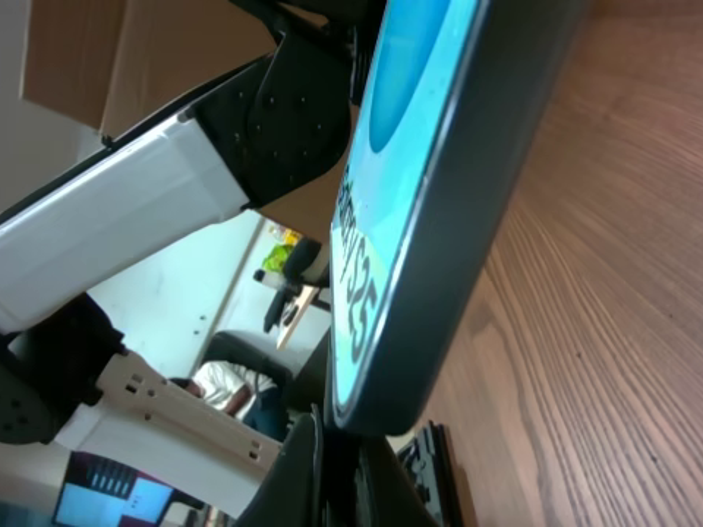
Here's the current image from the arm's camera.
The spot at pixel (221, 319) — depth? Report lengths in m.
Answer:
2.734
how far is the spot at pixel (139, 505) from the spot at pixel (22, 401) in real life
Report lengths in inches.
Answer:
60.7
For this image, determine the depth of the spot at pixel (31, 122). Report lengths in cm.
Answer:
220.4
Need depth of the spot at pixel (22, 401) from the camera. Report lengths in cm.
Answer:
29.2
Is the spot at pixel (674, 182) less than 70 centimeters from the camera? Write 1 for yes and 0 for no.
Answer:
1
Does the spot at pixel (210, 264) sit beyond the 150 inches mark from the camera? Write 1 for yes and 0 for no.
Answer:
0
